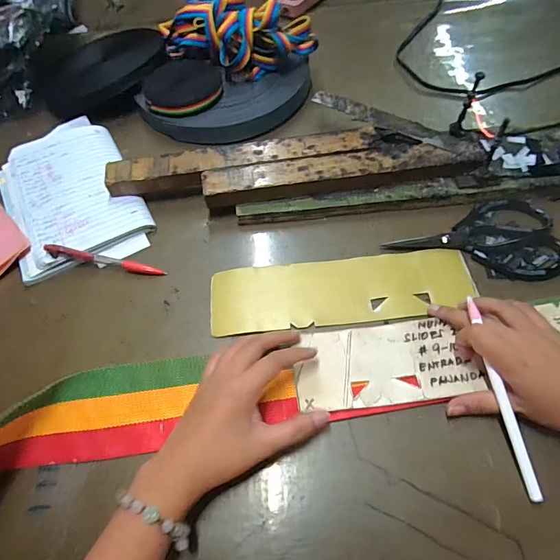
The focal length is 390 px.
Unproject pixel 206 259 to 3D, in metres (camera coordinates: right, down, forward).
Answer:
(-0.083, -0.024, 0.440)

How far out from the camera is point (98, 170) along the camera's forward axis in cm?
49.2

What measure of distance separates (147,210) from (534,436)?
0.460 m

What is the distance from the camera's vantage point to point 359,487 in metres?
0.320

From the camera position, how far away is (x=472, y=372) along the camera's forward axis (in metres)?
0.357

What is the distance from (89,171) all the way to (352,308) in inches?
14.38

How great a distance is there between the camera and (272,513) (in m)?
0.315

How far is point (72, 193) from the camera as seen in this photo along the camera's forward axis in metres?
0.475

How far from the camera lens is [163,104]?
0.539 metres

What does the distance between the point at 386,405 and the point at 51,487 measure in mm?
296

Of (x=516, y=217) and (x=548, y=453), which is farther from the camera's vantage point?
(x=516, y=217)

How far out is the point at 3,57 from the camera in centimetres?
52.9

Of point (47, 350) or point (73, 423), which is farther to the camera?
point (47, 350)

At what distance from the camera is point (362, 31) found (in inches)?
28.02

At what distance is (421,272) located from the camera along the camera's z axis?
417 millimetres

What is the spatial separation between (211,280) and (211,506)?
21.4cm

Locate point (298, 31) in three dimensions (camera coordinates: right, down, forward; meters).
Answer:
(0.025, -0.334, 0.527)

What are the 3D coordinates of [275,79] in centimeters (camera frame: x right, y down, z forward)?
(-0.6, -28.7, 56.1)

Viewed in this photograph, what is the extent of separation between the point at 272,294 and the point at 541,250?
11.68 inches

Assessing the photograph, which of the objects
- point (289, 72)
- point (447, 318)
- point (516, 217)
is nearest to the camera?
point (447, 318)

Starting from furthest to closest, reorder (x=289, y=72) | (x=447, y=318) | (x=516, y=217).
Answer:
(x=289, y=72) → (x=516, y=217) → (x=447, y=318)

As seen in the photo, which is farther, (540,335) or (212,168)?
(212,168)

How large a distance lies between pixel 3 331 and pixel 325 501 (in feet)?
1.176
